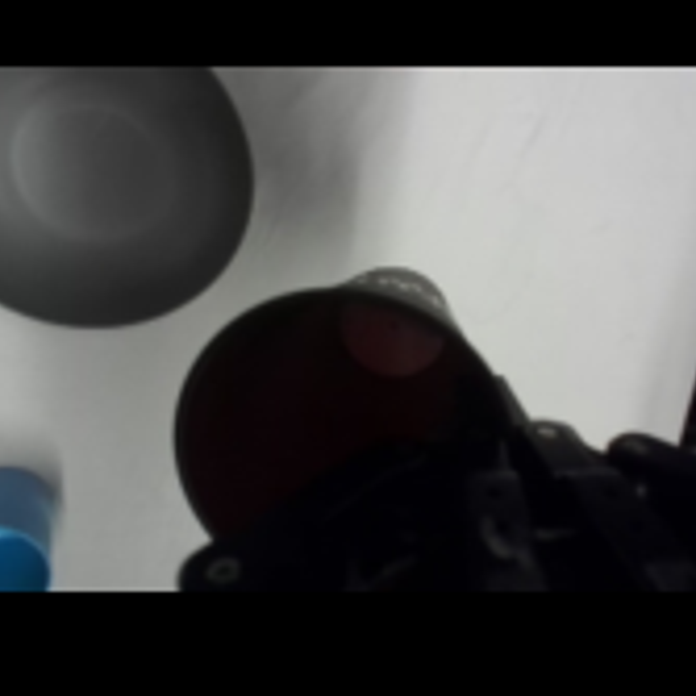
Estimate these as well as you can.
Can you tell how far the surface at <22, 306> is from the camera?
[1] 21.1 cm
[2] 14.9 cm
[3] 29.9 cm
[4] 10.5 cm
3
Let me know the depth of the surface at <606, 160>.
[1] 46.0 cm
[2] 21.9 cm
1
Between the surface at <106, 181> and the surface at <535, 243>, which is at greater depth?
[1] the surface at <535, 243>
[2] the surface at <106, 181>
1
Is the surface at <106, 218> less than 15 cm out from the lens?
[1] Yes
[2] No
2
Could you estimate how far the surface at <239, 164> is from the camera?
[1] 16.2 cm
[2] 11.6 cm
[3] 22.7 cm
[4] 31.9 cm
4
